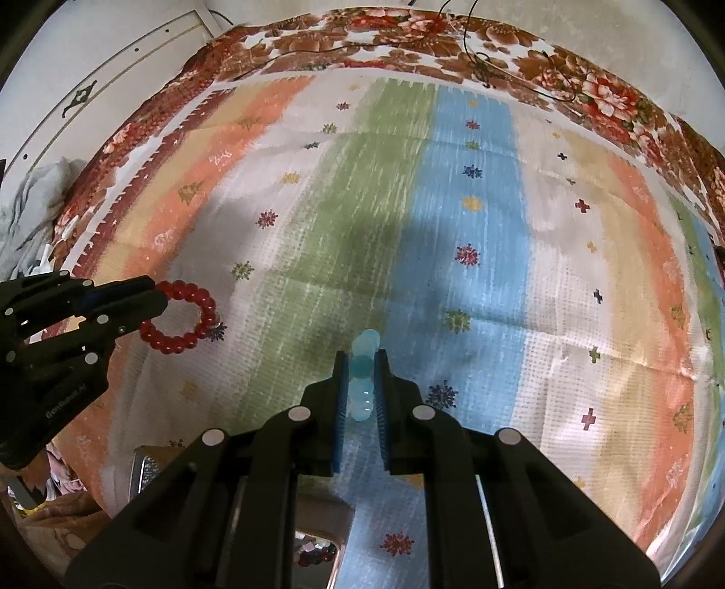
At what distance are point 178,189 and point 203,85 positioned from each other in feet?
1.439

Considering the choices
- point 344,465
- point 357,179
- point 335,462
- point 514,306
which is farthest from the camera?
point 357,179

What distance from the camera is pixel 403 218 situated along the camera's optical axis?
246 millimetres

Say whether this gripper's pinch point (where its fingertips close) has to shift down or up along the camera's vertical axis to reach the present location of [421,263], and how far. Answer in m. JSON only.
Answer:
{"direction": "up", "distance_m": 0.061}

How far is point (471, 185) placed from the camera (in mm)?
260

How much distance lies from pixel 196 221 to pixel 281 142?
14.8cm

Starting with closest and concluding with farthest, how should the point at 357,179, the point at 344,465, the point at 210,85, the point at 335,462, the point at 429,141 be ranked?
the point at 335,462 < the point at 344,465 < the point at 357,179 < the point at 429,141 < the point at 210,85

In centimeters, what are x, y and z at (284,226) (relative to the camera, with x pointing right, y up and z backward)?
(-7.5, 6.4, -25.3)

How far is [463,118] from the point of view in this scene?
320 mm

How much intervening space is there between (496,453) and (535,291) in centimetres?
19.0

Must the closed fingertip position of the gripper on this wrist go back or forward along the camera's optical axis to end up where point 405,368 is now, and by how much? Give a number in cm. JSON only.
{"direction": "forward", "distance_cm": 6.5}

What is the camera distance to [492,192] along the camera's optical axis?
254 mm

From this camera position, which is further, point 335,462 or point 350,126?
point 350,126

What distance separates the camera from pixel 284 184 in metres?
0.278

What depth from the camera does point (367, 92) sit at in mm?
358

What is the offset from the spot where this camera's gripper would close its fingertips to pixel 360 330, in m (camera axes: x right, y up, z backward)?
(-0.003, 0.008, -0.079)

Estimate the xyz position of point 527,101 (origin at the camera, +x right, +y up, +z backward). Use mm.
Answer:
(304, 354, -354)

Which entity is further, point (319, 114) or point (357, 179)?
point (319, 114)

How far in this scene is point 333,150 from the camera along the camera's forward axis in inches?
11.64

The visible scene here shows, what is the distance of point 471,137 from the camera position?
0.300m

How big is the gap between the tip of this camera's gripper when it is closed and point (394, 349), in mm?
74

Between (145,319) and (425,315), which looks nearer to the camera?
(145,319)

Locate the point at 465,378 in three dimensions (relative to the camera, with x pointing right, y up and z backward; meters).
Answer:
(0.075, -0.062, -0.188)

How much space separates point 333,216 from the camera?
0.253 m

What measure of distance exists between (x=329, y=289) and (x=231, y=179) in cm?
19.8

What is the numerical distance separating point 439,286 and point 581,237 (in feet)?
0.590

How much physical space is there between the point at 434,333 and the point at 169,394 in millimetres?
230
